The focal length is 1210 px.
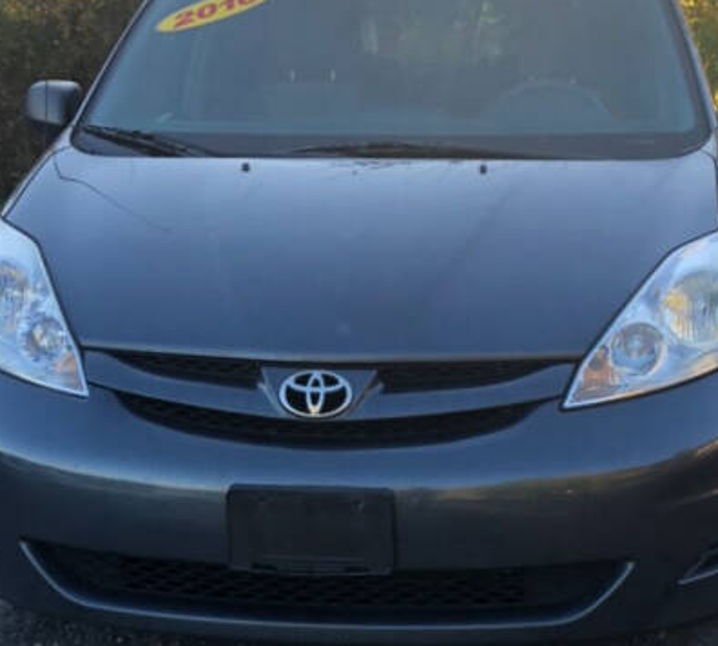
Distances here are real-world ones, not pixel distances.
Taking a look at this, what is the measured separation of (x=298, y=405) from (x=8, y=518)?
2.05 ft

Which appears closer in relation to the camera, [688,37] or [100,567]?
[100,567]

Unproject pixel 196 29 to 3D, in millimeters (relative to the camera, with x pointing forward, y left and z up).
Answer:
(3711, 495, 896)

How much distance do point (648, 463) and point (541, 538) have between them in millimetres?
241

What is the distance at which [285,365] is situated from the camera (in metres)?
2.30

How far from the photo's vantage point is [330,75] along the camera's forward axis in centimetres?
348

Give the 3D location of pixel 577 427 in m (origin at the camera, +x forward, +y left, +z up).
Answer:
(2.22, -0.40, -0.19)

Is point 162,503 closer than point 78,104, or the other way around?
point 162,503

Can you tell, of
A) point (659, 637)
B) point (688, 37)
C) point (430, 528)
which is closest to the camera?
point (430, 528)

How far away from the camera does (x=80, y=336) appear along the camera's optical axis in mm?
2435

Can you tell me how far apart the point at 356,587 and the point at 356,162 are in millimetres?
1143

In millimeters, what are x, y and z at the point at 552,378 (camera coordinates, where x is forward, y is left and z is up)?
(2267, -364, -104)

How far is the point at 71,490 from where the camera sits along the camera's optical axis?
2299 mm

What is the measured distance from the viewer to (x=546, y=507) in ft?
7.15

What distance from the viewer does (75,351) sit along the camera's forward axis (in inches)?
95.5

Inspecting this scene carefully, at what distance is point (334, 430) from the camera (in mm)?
2237

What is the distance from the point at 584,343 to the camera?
7.57ft

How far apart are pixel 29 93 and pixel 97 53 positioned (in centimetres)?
566

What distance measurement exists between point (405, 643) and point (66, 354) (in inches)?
34.2

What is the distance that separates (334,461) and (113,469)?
1.37 feet

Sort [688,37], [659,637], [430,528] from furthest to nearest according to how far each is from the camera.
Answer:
[688,37] > [659,637] > [430,528]

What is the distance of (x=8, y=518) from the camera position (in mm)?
2387

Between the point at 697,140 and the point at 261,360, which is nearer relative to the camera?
the point at 261,360
